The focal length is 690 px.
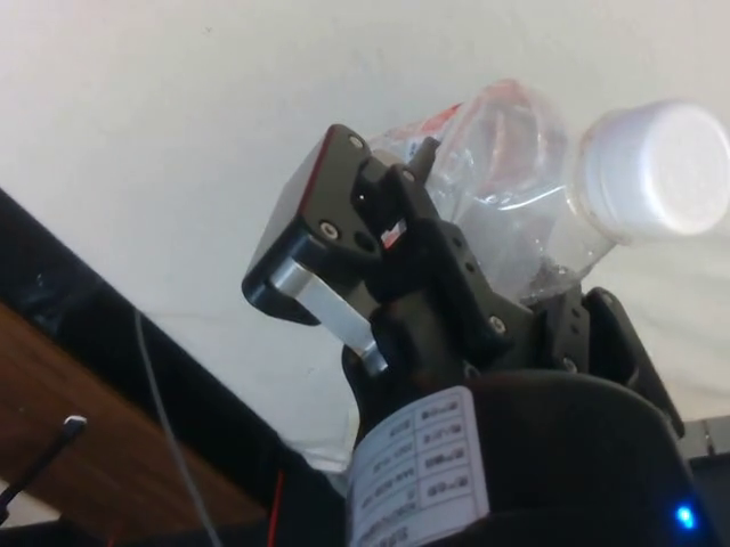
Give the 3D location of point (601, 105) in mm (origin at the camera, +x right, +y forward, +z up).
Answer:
(191, 567, 147)

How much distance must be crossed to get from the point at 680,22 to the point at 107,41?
0.439m

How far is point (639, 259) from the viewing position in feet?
2.246

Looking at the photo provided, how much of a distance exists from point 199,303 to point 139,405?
0.317 metres

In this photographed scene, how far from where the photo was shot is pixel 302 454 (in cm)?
101.8

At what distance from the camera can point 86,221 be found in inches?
27.75

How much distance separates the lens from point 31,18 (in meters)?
0.549

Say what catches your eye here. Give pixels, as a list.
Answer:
- bottle (520, 187)

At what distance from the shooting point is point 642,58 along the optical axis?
0.536 meters

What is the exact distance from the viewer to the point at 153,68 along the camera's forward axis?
0.573 m

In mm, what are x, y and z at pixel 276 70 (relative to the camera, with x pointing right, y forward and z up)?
(-73, 566, 175)

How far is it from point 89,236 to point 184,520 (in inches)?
29.31

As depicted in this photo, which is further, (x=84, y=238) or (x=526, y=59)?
(x=84, y=238)

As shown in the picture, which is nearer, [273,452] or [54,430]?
[54,430]

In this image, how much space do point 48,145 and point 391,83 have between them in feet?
1.053

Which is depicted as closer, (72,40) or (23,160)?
(72,40)

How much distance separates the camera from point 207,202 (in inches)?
26.55

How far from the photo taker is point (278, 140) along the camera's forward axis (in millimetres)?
616
